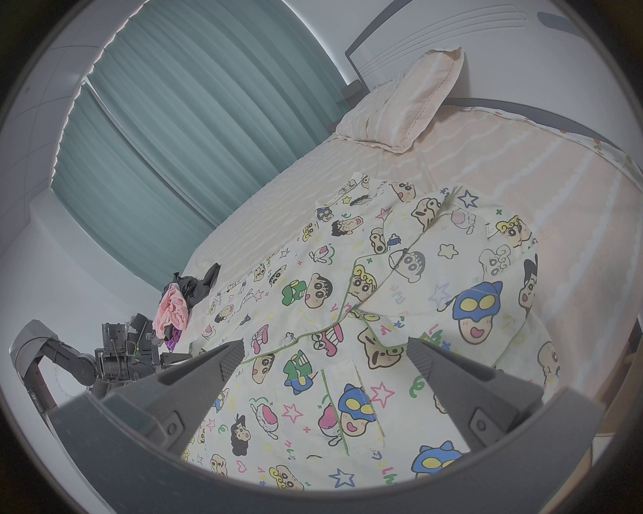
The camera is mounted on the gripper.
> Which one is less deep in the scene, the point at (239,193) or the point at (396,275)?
the point at (396,275)
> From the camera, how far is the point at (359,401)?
~13.5 cm
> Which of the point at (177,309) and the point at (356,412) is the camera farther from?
the point at (177,309)
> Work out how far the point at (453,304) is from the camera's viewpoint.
~12.5 cm
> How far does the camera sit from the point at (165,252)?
~158.0 cm
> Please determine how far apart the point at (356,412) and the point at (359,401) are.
~1.1 cm
